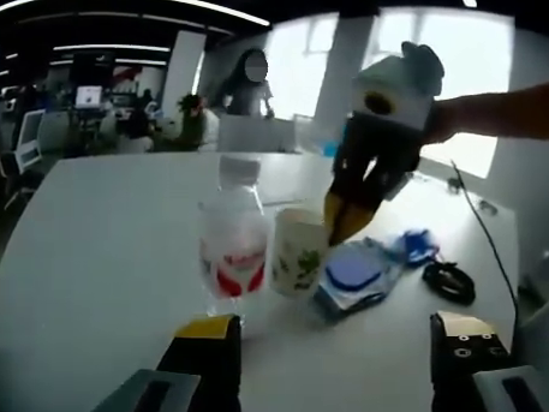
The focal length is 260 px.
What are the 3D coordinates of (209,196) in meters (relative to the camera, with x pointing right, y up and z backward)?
(-0.156, 0.023, -0.597)

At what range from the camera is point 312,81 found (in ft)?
10.730

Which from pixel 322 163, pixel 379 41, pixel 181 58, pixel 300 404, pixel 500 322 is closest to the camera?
pixel 300 404

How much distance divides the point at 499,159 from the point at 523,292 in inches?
47.53

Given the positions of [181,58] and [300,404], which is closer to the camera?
[300,404]

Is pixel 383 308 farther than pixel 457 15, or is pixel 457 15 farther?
pixel 457 15

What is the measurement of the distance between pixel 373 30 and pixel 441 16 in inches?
35.81

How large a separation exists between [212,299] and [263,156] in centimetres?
100.7

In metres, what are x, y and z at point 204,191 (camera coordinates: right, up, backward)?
(-0.176, 0.036, -0.622)

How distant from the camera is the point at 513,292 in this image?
0.324m

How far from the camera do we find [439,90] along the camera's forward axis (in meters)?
0.168

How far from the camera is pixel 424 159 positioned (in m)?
2.185

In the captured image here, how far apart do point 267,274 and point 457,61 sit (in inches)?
108.63

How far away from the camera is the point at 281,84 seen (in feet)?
12.366

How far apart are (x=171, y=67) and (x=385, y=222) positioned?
5703 millimetres

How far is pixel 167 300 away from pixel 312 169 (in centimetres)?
89.6

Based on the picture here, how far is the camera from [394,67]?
0.563 ft

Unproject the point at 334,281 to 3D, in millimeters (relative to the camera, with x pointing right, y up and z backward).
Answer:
(81, -106, -337)

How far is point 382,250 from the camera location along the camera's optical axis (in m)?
0.426

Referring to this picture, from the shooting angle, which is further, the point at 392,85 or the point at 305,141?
the point at 305,141

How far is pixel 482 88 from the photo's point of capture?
5.296 feet

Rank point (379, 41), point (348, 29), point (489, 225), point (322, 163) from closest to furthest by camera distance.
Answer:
point (489, 225) < point (322, 163) < point (379, 41) < point (348, 29)

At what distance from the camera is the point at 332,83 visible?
3021mm
